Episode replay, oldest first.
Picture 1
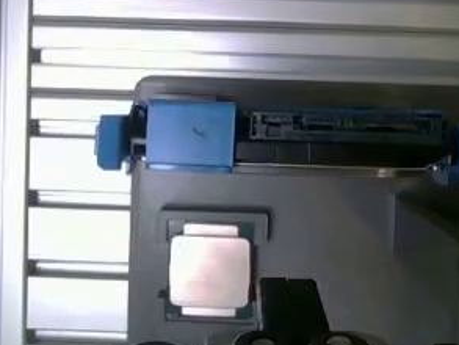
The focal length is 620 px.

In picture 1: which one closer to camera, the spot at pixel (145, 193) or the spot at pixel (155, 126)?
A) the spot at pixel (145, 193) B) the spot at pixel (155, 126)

B

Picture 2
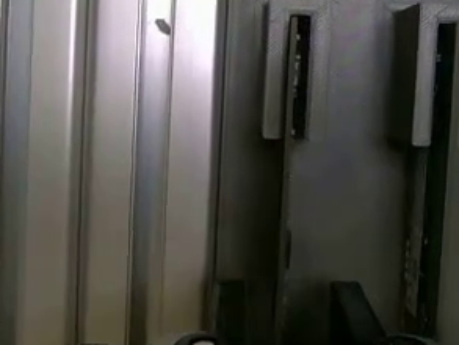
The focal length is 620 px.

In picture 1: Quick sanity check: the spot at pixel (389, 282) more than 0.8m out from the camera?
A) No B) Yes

A

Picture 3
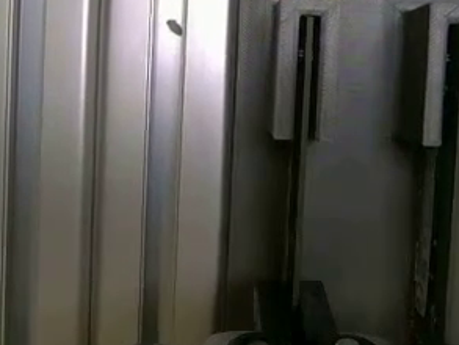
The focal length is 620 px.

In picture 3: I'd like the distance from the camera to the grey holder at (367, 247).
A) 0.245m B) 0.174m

B

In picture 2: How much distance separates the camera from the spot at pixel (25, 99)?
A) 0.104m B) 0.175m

B

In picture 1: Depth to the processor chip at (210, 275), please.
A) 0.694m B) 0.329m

B

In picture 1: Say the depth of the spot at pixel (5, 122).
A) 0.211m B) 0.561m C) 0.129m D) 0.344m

D

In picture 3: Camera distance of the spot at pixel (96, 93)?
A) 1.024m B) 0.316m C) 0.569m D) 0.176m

D

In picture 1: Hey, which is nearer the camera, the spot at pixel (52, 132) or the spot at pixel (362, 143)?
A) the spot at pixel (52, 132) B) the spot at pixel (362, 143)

B

